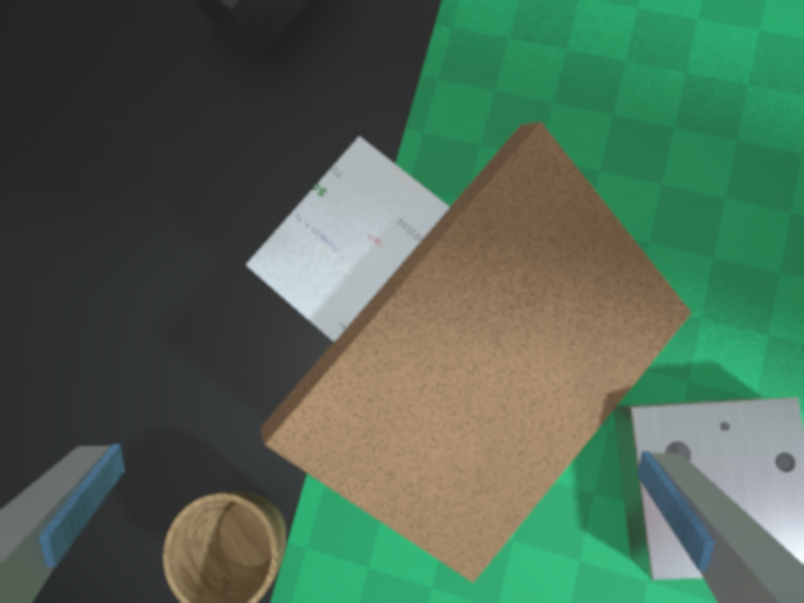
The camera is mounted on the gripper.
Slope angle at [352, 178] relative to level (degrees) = 0
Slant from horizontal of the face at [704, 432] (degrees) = 0
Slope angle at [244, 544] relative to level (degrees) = 0
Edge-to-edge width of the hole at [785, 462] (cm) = 0.8
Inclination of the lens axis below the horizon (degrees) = 80
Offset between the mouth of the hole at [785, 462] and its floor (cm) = 1.3
